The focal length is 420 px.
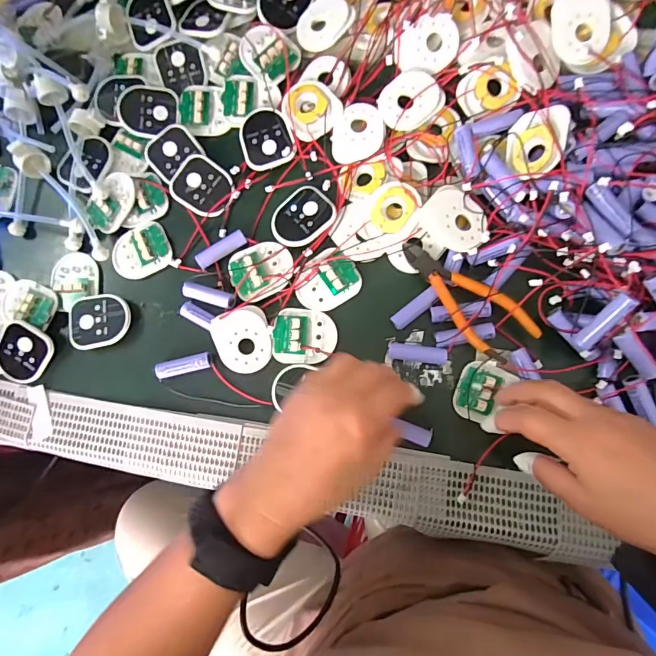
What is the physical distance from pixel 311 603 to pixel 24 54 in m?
0.596

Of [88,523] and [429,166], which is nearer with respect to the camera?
[429,166]

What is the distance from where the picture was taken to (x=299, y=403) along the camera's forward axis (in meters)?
0.289

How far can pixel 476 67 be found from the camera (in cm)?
37.4

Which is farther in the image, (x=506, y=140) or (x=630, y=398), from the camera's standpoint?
(x=506, y=140)

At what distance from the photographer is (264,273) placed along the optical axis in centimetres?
38.7

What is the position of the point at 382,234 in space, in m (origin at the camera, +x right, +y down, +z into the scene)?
(0.048, -0.082, 0.369)

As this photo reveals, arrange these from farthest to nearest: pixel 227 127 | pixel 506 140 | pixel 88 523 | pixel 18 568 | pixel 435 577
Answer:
pixel 88 523, pixel 18 568, pixel 227 127, pixel 506 140, pixel 435 577

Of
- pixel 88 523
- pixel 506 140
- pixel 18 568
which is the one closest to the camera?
pixel 506 140

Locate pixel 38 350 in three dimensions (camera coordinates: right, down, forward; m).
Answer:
(-0.274, 0.021, 0.396)

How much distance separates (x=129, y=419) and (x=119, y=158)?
0.260 m

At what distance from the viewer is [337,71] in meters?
0.400

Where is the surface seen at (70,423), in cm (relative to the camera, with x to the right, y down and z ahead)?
(-24.0, 8.9, 39.1)

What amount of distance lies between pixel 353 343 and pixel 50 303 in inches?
11.54

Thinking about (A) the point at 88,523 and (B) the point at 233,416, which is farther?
(A) the point at 88,523

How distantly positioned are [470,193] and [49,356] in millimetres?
415

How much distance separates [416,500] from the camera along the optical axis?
0.350 metres

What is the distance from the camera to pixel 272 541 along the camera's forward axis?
0.245m

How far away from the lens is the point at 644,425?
26.8cm

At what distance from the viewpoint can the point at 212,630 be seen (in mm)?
262

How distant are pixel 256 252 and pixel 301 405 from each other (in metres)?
0.166

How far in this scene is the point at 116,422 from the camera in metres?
0.388

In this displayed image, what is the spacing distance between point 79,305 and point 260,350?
180 millimetres
